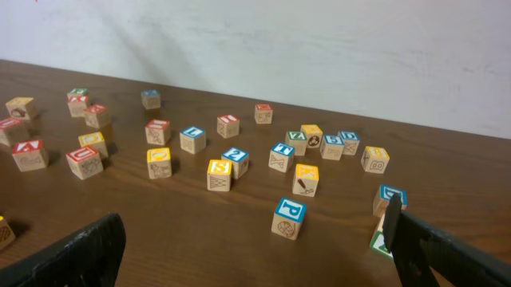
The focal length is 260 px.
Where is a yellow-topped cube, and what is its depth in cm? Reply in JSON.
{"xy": [306, 180], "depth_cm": 34.1}
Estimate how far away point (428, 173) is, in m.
0.429
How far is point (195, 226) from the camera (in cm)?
29.8
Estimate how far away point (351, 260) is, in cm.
27.9
